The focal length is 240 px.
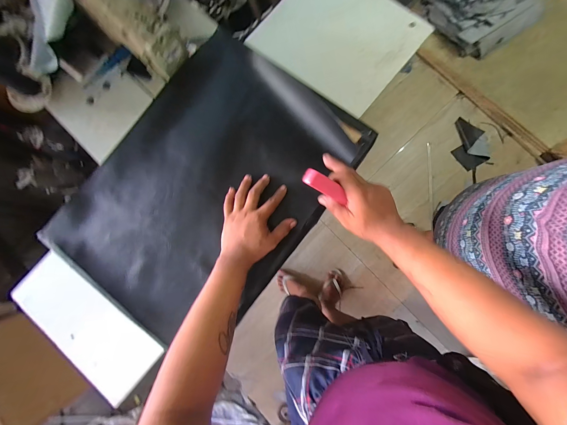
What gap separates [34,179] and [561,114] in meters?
2.850

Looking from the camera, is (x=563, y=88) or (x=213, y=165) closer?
(x=213, y=165)

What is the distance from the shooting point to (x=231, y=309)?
399mm

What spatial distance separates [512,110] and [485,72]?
0.266m

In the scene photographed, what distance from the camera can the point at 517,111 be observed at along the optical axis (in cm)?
137.8

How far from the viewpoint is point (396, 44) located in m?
0.665

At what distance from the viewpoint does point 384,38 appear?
0.688m

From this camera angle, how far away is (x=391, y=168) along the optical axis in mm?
1359

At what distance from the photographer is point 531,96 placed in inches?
53.91

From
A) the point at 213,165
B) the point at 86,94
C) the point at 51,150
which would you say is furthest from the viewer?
the point at 51,150

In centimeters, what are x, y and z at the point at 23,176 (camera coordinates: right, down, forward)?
(-124.2, -17.2, 114.6)

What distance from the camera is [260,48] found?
71.7 cm

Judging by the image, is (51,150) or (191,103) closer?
(191,103)

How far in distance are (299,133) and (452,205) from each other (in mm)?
484

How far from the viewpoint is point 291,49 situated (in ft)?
2.407

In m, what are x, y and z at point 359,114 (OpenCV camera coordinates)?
(0.206, -0.267, 0.653)

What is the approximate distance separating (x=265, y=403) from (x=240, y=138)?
146.7cm

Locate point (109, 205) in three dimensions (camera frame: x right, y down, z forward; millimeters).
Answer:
(-378, -16, 518)

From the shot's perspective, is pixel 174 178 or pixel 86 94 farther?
pixel 86 94

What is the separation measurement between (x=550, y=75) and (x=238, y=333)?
2294 mm

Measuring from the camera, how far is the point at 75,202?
52.6 centimetres

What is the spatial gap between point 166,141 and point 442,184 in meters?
1.444

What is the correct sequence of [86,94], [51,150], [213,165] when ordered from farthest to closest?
[51,150], [86,94], [213,165]
